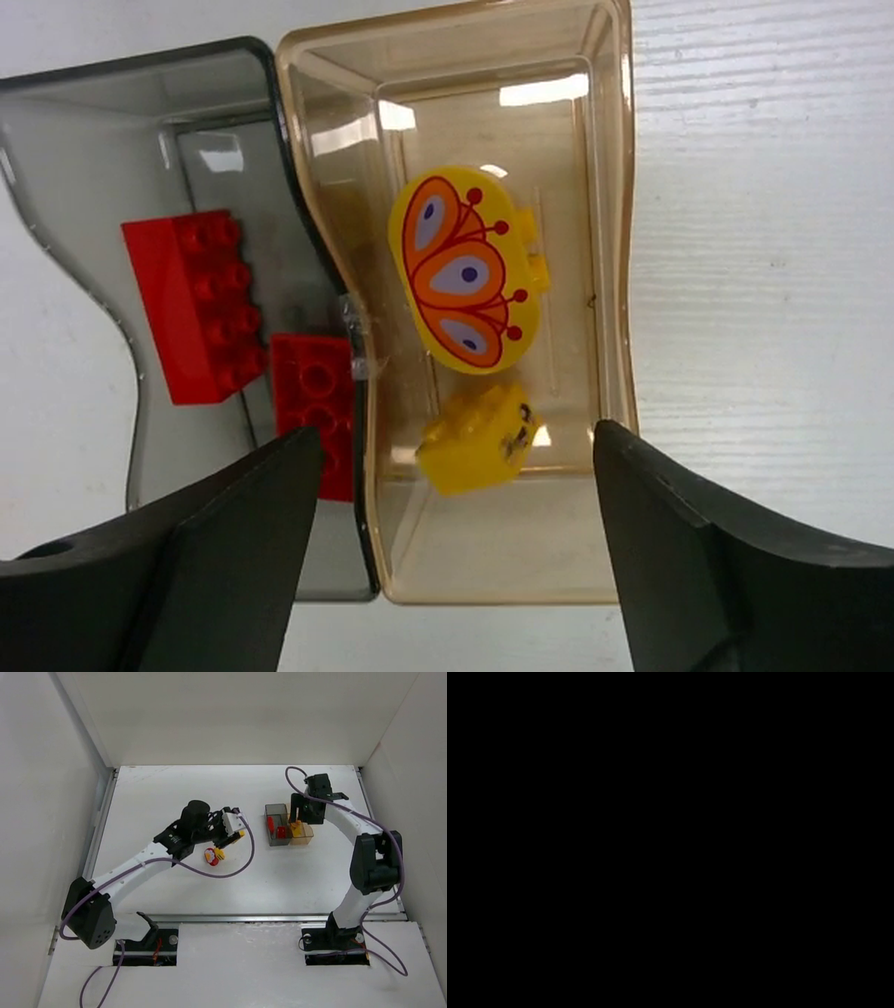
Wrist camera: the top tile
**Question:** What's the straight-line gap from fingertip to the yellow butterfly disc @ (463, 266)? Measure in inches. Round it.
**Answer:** I estimate 2 in.

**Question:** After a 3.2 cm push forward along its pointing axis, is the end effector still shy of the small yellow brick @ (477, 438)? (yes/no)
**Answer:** No

